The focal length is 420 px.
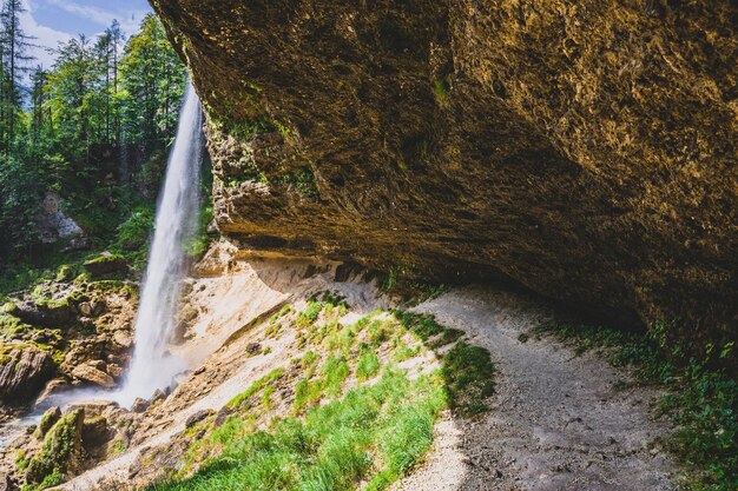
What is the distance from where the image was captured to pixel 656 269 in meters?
7.24

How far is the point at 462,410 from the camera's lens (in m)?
7.31

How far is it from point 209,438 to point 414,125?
10223 millimetres

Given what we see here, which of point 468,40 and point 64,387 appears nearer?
point 468,40

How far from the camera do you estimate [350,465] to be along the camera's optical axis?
19.7 ft

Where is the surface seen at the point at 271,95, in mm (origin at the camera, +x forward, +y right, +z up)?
(8297, -1902, 2928)

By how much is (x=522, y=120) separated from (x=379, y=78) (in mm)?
2448

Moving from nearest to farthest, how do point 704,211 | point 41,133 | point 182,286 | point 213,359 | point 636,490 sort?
point 636,490
point 704,211
point 213,359
point 182,286
point 41,133

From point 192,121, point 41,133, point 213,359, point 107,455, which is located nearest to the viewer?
point 107,455

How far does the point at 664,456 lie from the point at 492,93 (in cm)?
502

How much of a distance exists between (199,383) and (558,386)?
1480 cm

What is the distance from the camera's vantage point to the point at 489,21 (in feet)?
16.0

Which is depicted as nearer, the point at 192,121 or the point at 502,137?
the point at 502,137

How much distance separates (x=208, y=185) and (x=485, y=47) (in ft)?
102

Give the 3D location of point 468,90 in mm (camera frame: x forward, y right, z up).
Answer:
(6254, 1468, 2294)

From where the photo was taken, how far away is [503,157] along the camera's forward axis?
290 inches

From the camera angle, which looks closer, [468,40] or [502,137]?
[468,40]

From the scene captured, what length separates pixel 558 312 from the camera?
12.0 m

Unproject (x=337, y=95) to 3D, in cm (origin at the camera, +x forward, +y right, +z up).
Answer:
(786, -58, 277)

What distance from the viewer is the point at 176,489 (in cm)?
770

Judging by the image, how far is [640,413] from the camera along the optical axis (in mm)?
6191

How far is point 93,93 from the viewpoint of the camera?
135ft

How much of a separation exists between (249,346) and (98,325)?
42.7 ft
